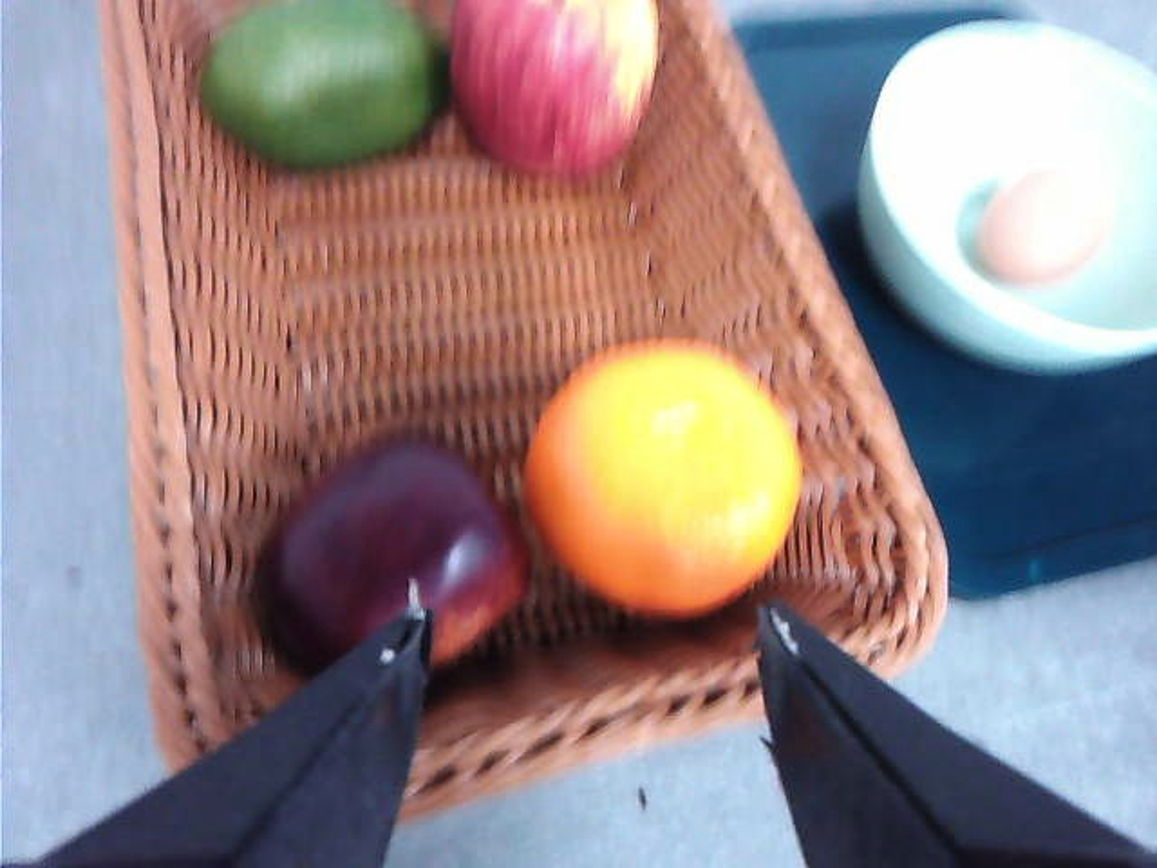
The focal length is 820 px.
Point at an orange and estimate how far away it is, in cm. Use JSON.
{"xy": [664, 456], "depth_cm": 21.4}
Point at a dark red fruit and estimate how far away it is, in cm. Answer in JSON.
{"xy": [404, 514], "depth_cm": 19.7}
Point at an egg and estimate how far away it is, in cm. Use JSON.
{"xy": [1045, 221], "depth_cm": 33.7}
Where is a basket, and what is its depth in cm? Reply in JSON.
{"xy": [423, 290], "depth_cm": 29.1}
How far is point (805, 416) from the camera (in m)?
0.249
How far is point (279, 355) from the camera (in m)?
0.265
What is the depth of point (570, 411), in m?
0.225
